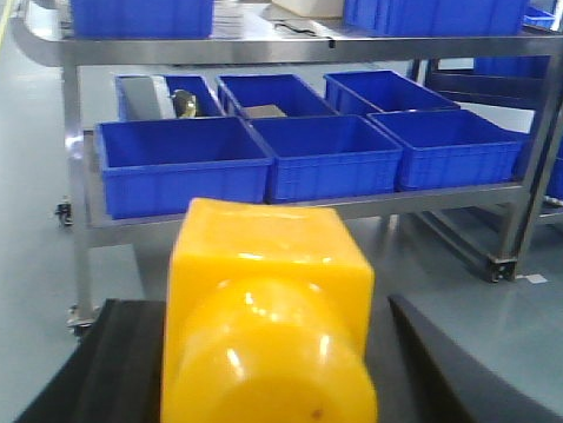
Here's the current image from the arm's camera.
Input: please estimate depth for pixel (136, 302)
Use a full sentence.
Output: In camera coordinates, pixel (136, 302) has a depth of 11 centimeters.
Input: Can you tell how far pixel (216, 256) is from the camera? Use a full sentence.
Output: The distance from the camera to pixel (216, 256) is 9 centimeters.
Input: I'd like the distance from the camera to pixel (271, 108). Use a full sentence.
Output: From the lens, pixel (271, 108) is about 224 centimeters away.
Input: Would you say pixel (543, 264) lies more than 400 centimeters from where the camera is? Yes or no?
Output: no
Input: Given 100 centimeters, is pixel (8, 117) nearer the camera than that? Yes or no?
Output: no
